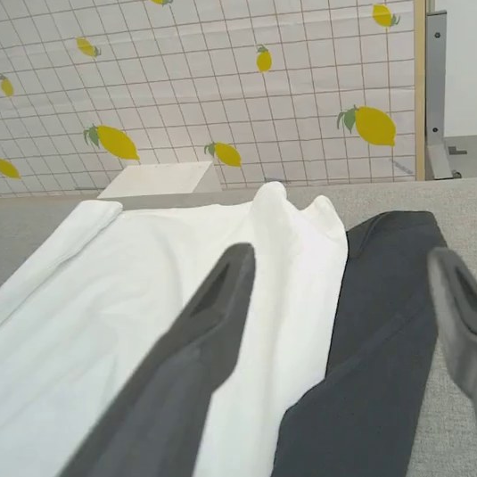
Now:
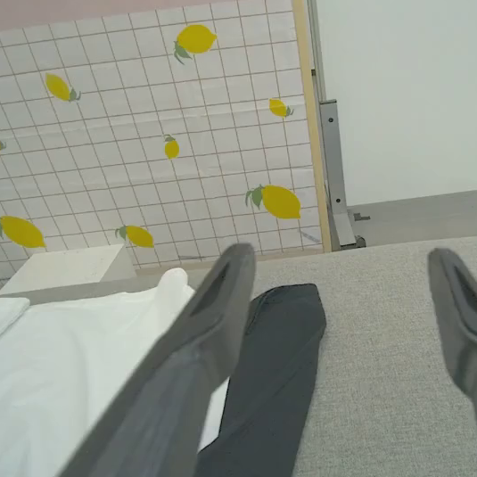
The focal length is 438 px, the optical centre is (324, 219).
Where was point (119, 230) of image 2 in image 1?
[207, 147]
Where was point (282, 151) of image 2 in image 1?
[381, 67]
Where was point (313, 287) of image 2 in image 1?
[429, 216]
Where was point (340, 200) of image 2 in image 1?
[437, 129]
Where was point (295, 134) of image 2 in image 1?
[398, 47]
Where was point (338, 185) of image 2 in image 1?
[437, 113]
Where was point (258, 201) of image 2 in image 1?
[350, 124]
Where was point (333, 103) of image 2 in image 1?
[441, 15]
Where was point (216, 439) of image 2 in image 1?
[323, 380]
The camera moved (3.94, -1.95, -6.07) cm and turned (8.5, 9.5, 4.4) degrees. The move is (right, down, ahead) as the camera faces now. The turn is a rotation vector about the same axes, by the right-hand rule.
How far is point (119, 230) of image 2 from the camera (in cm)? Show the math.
In image 1: (207, 147)
Lens distortion: small
Corrected for the turn = (207, 147) rotated by (-8.5, -9.5, -4.4) degrees = (124, 223)
Shift in y = 223 - 230 = -7 px, too small to triangulate
Estimated depth ≈ 101.1 cm
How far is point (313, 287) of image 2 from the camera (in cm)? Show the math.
In image 1: (429, 216)
Lens distortion: small
Corrected for the turn = (429, 216) rotated by (-8.5, -9.5, -4.4) degrees = (357, 276)
Shift in x = 357 - 313 = 44 px
Pixels from centre = 357 - 324 = 33 px
Depth = (focal length * move right - pixels from centre * move ahead) / shift = (438 * 3.94 - 33 * (-6.07)) / 44 = (1725.72 - (-200.31)) / 44 = 1926.03 / 44 = 43.8 cm
